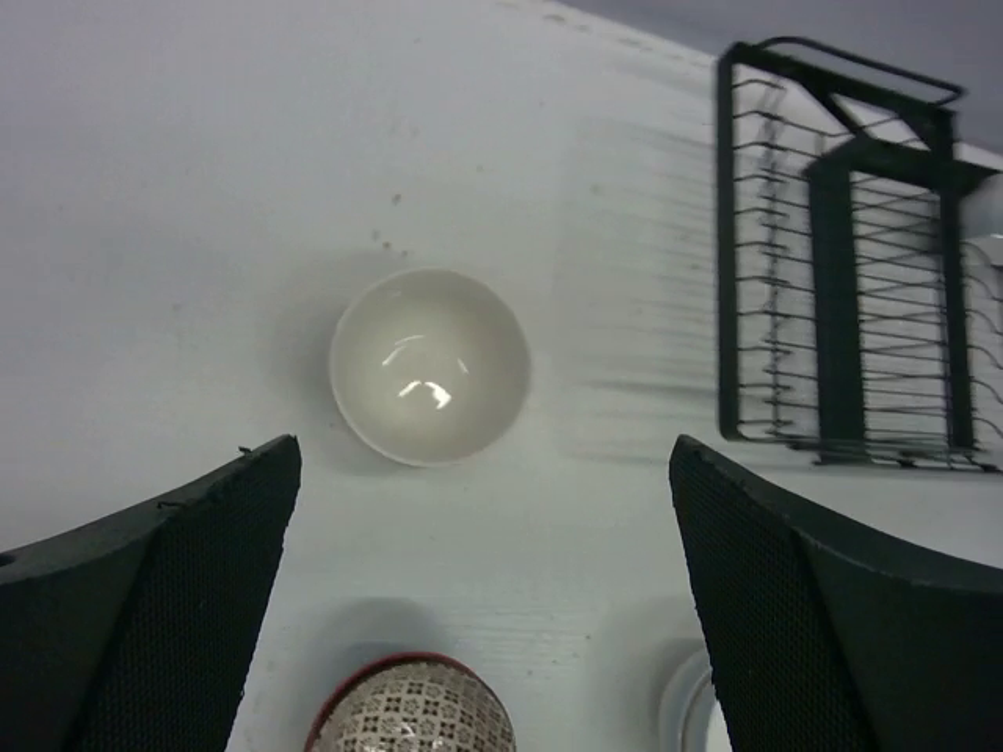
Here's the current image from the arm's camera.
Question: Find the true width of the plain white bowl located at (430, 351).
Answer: I'd put it at 12 centimetres.

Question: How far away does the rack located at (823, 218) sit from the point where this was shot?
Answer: I'd estimate 52 centimetres.

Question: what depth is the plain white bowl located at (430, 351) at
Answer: Depth: 43 centimetres.

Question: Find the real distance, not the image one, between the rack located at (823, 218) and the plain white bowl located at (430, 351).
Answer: ~36 centimetres

